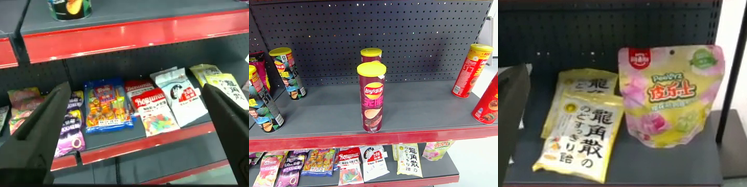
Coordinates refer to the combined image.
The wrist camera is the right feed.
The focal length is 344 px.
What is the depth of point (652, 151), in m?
0.656
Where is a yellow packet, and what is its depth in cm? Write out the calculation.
Location: (584, 124)
Opposite edges: (554, 127), (612, 143)
Size in pixels = sqrt((612 - 554)**2 + (143 - 127)**2) = 60 px
Real size ~ 11.8 cm
Distance = focal length * real size / size in pixels = 344 * 11.8 / 60 = 67.7 cm
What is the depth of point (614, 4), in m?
0.698
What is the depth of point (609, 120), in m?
0.683
